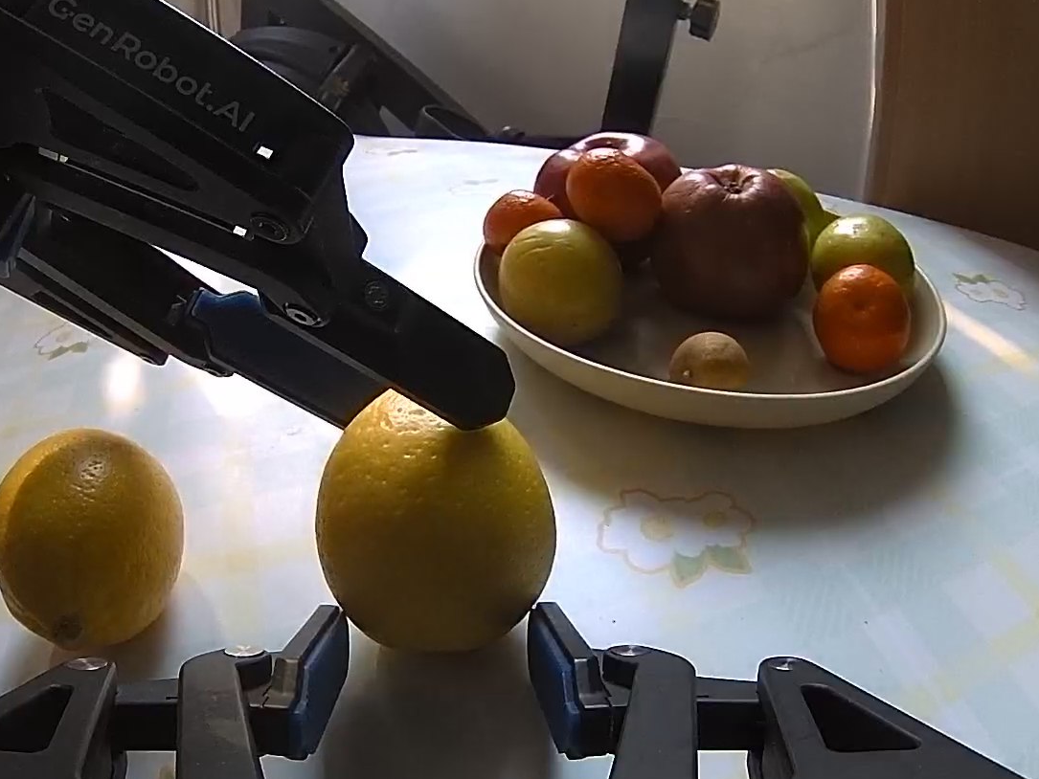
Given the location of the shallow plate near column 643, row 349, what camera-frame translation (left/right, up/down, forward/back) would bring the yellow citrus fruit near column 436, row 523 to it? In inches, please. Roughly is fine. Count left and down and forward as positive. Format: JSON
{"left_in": -3, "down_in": -2, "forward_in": 5}
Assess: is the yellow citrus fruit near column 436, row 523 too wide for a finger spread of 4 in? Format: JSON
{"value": false}
